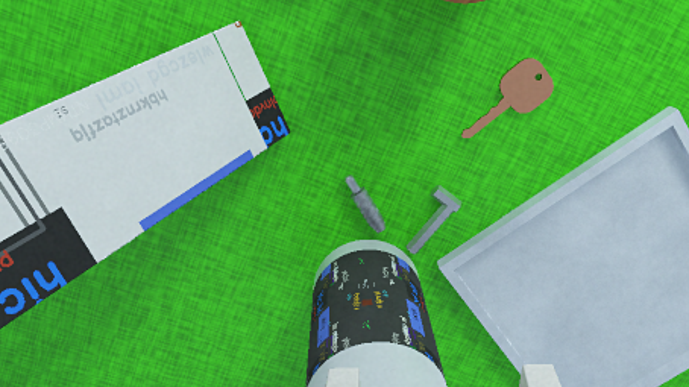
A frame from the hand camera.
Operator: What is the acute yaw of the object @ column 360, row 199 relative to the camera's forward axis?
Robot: approx. 30°
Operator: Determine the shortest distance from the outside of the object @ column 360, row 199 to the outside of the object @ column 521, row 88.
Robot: approx. 63 mm
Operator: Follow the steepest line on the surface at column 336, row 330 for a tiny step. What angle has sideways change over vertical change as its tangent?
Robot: approx. 0°
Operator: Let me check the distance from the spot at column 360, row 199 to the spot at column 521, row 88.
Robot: approx. 110 mm
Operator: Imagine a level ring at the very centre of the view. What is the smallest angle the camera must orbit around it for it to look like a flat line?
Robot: approx. 71°
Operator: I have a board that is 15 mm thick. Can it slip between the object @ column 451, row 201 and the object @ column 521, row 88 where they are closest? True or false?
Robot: true
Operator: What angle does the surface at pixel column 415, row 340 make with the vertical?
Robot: approx. 0°
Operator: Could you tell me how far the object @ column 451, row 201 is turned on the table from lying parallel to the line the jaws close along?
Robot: approx. 50°
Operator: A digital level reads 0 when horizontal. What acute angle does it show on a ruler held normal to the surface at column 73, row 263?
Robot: approx. 37°
